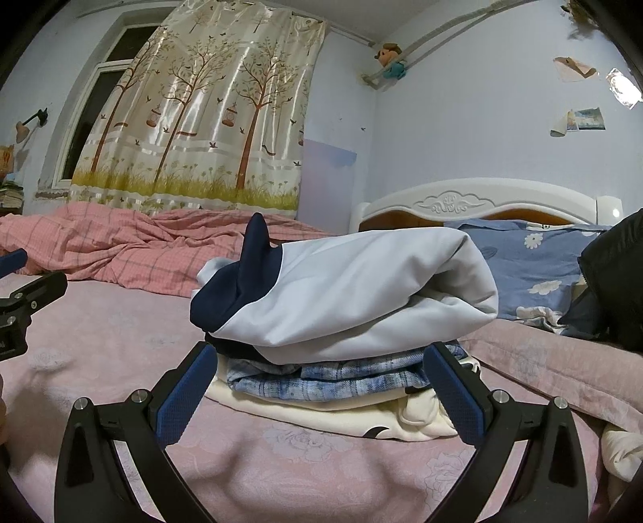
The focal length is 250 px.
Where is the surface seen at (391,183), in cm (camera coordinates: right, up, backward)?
(41.0, 50.8, -133.4)

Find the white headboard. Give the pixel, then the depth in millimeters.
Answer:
(474,201), 788 millimeters

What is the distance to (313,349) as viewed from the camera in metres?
0.189

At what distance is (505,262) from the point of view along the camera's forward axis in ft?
1.912

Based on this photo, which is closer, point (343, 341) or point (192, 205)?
point (343, 341)

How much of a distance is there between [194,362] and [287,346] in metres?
0.112

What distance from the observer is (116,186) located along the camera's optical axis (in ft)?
2.888

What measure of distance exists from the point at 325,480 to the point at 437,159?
4.133 ft

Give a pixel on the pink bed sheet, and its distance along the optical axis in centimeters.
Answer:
(281, 463), 15.7 centimeters

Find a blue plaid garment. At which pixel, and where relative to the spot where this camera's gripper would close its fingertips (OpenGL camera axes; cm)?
(342, 380), offset (1.7, -5.8, -6.8)

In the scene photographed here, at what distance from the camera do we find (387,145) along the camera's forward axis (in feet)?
4.527

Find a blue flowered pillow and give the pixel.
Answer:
[535,262]

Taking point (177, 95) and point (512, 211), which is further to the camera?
point (177, 95)

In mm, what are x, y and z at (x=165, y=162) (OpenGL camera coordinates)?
(-804, 564, -1006)

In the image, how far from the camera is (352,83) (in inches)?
56.04

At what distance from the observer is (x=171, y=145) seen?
1.006 meters

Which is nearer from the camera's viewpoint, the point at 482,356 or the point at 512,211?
the point at 482,356

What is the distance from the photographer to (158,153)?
1.018 metres

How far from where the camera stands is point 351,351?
0.606ft

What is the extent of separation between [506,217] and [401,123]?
96.7cm

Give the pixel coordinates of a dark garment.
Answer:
(619, 282)

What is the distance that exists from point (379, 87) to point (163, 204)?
1702 millimetres
